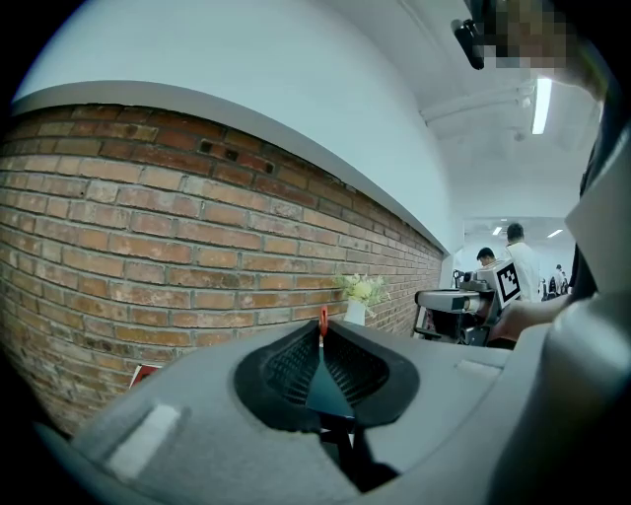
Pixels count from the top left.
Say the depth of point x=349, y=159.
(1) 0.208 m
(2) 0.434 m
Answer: (2) 0.434 m
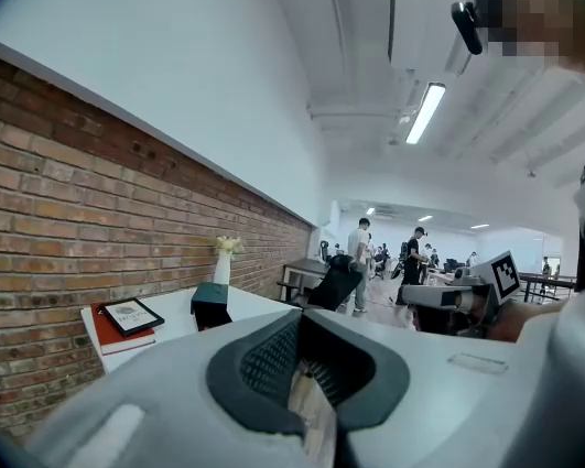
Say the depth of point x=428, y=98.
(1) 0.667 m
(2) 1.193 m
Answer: (2) 1.193 m
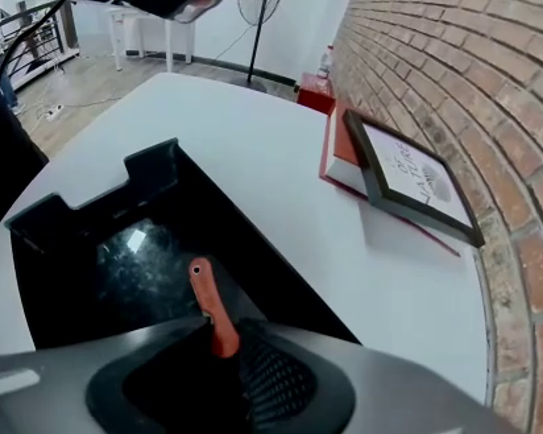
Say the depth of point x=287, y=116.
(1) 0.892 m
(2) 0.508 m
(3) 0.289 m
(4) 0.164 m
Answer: (3) 0.289 m
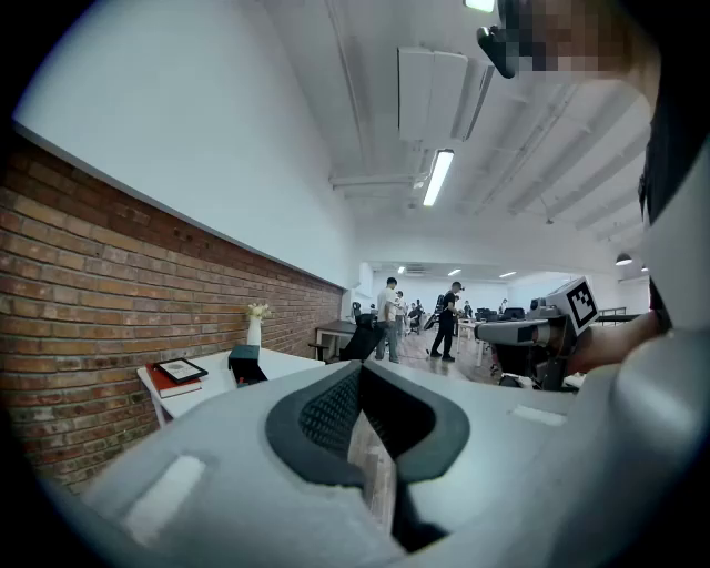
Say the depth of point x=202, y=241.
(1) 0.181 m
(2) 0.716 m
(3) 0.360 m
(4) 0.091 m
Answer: (2) 0.716 m
